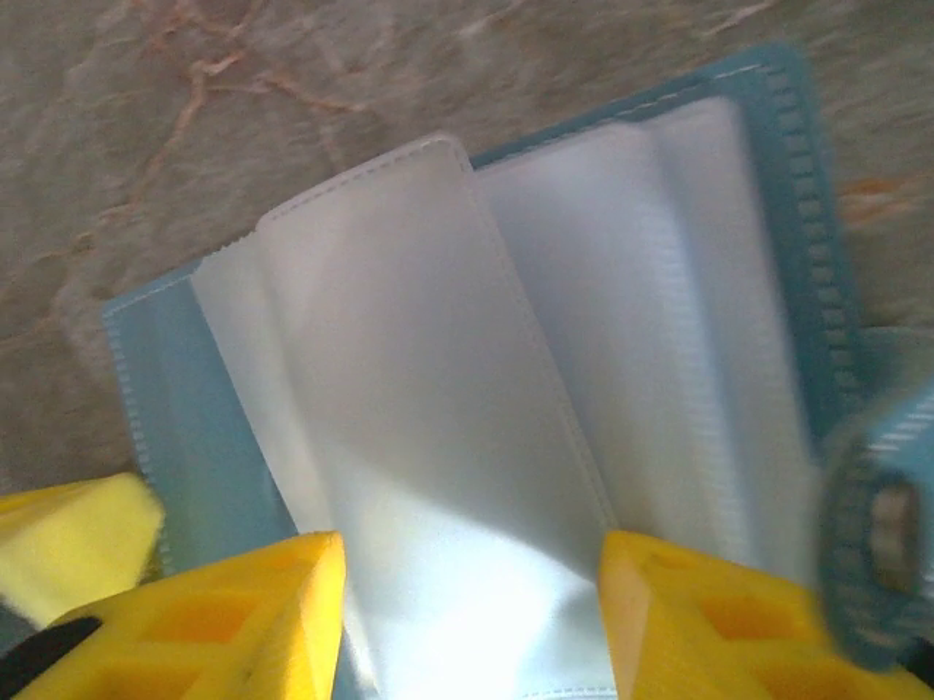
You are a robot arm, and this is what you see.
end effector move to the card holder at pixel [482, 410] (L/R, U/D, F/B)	right: 0.1 inches; up: 0.7 inches; forward: 0.7 inches
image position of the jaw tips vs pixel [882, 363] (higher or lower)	lower
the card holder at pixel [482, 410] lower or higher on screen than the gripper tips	higher
